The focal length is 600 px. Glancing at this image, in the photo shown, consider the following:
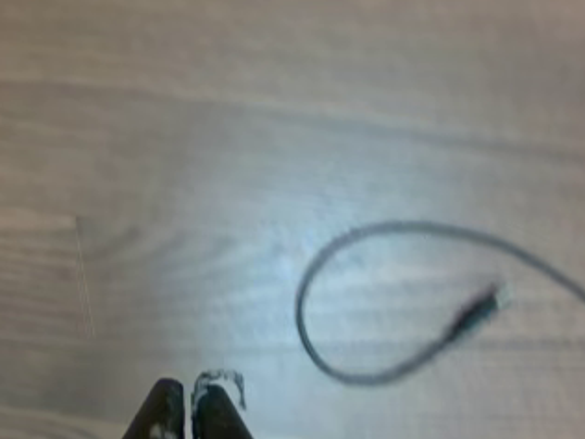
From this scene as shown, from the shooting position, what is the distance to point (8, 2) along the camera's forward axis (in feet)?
1.252

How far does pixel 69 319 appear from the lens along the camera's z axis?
1.196 feet

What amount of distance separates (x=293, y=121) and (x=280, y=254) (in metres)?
0.090

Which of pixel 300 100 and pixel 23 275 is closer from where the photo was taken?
pixel 23 275

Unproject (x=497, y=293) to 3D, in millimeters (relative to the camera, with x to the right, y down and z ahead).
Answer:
(130, 48, 418)

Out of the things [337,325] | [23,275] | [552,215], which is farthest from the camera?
[552,215]

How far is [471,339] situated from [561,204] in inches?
4.39

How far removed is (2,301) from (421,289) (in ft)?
0.880

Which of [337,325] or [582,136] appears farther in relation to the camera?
[582,136]

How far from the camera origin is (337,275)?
0.400 meters

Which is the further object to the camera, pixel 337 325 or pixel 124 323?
pixel 337 325

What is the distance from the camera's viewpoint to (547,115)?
1.448ft

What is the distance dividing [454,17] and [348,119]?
0.108 m

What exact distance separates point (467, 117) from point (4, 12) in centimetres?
32.4

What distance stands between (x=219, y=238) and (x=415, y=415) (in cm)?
16.6

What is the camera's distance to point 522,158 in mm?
434

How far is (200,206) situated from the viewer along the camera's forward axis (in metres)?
0.389

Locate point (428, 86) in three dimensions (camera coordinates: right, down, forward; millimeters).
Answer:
(91, -92, 428)

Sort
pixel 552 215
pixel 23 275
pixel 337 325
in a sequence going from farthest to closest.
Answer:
pixel 552 215
pixel 337 325
pixel 23 275

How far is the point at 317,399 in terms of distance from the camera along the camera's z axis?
1.270 ft

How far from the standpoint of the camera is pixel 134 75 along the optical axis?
392 millimetres

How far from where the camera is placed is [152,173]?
1.265 feet

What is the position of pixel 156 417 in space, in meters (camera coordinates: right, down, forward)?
(-0.018, 0.026, 0.077)
